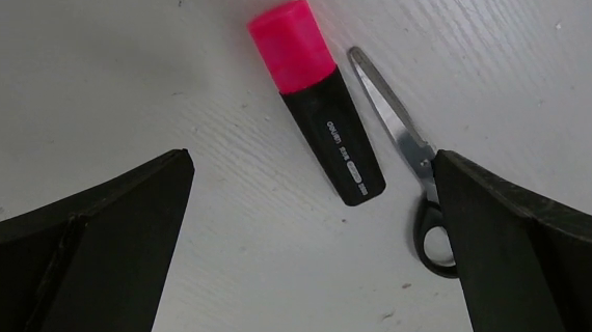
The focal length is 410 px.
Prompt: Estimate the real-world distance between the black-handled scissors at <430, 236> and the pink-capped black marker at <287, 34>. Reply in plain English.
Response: ~150 millimeters

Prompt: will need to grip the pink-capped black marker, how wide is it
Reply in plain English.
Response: Best guess: 25 millimeters.

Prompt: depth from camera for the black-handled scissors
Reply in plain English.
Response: Roughly 236 millimeters from the viewpoint.

